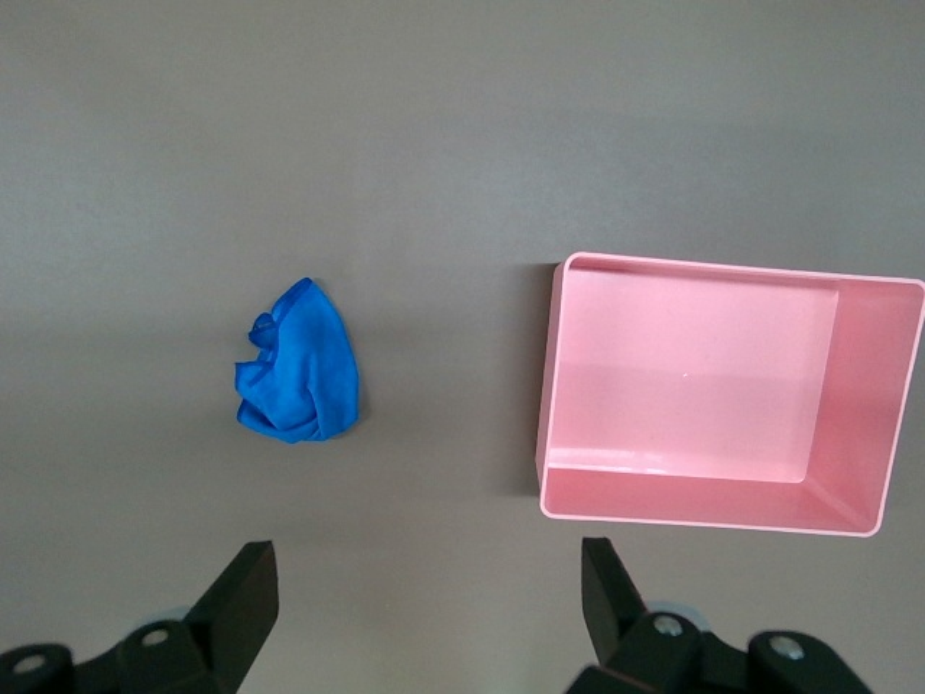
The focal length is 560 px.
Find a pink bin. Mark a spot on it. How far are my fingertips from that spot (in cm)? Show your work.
Where the fingertips would meet: at (429, 553), depth: about 16.4 cm
Pink bin: at (730, 396), depth: about 59.8 cm
Forward = object depth - fingertip depth = 59.8 - 16.4 = 43.4 cm
Right of the fingertips: about 29.5 cm
Down from the fingertips: about -0.9 cm
Total distance = sqrt(forward^2 + right^2 + down^2) = sqrt(43.4^2 + 29.5^2 + (-0.9)^2) = 52.5 cm
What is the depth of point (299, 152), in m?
0.553
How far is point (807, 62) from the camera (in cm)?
54.6
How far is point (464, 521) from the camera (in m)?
0.620
